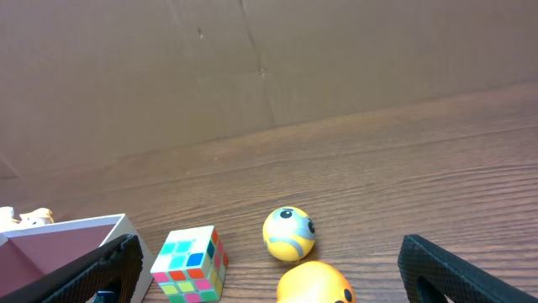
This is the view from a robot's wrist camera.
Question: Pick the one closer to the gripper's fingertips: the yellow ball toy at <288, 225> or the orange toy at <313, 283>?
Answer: the orange toy

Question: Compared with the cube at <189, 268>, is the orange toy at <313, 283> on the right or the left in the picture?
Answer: right

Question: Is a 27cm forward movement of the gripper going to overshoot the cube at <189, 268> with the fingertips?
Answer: yep

